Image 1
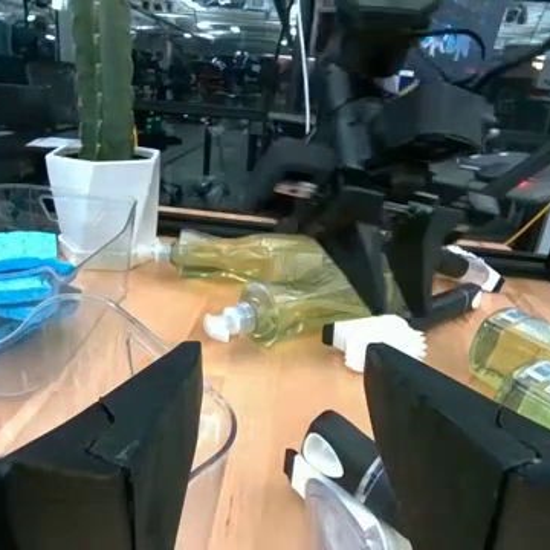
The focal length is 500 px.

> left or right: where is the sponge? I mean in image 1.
Left.
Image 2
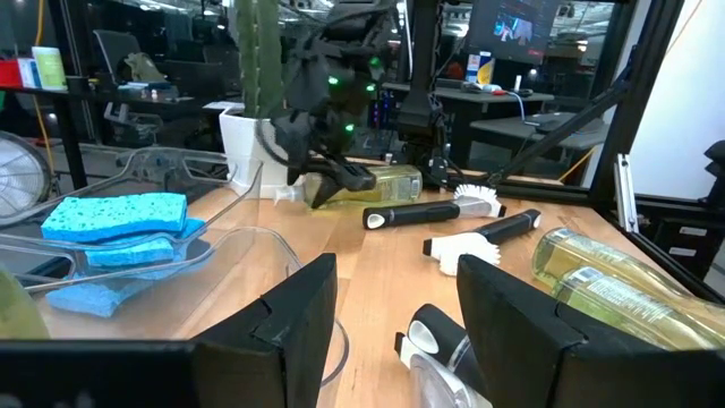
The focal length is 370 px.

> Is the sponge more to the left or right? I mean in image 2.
Left.
